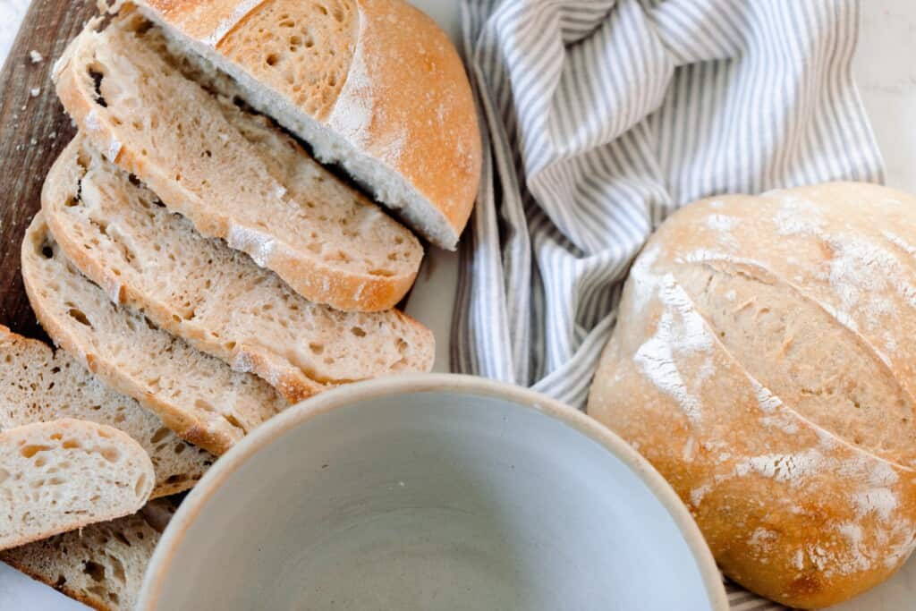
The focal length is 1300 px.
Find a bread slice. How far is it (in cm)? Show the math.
Position in the image: (216, 288)
Edge pixels: (42, 194), (427, 370)
Size in pixels = sqrt((427 - 42)^2 + (370 - 194)^2) = 423 px
Physical size ≈ 17.5 cm
Depth = focal length * physical size / size in pixels = 1300 * 17.5 / 423 = 53.8 cm
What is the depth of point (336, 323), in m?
0.553
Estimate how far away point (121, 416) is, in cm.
53.6
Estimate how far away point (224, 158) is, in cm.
55.0
